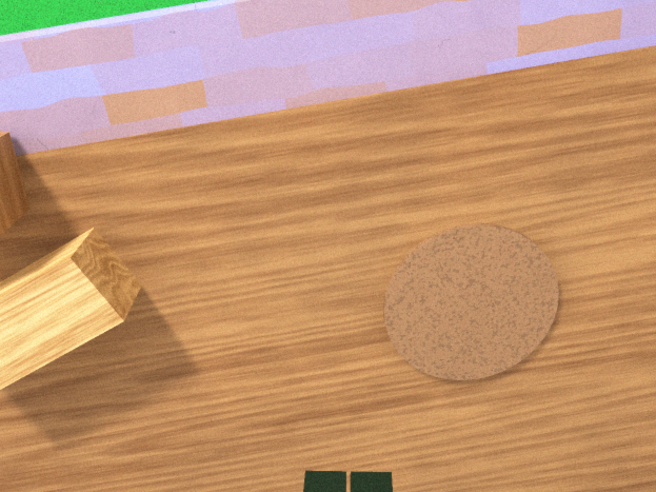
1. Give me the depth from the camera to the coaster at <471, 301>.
The coaster at <471, 301> sits 327 mm from the camera.
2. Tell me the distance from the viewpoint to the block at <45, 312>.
From the lens, the block at <45, 312> is about 284 mm away.
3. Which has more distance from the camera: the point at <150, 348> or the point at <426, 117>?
In terms of distance to the camera, between the point at <426, 117> and the point at <150, 348> the larger belongs to the point at <150, 348>.
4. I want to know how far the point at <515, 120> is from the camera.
Seen from the camera, the point at <515, 120> lies at a depth of 292 mm.
